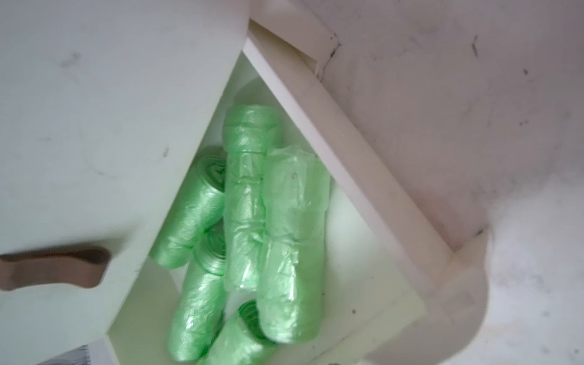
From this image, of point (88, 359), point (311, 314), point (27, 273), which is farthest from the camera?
point (88, 359)

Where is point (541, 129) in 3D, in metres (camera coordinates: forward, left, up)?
(0.118, -0.113, 0.022)

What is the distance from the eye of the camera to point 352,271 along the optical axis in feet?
0.571

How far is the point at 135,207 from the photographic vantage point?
14.9 cm

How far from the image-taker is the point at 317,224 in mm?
162

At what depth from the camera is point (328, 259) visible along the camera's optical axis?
0.184 m

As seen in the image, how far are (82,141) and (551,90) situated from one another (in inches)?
7.39

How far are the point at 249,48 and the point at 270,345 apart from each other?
165mm

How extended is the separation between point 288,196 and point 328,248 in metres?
0.050

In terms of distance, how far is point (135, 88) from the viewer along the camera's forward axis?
110mm

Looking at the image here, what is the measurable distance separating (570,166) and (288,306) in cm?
15.1

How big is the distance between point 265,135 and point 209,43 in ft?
0.224

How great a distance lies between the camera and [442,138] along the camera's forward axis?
0.471 ft

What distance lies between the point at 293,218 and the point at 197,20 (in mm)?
91

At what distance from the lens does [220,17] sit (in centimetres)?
11.3

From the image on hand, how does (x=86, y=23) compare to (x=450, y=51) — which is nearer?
(x=86, y=23)

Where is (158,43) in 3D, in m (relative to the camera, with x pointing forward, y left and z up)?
(0.105, 0.042, 0.041)

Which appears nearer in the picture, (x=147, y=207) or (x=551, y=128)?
(x=551, y=128)

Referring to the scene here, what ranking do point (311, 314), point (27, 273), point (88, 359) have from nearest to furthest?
point (27, 273)
point (311, 314)
point (88, 359)

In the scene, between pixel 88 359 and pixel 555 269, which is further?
pixel 88 359

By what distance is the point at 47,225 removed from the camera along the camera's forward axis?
4.95 inches

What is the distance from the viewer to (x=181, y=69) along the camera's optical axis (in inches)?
4.52

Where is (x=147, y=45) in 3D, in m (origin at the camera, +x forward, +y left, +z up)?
(0.103, 0.045, 0.040)
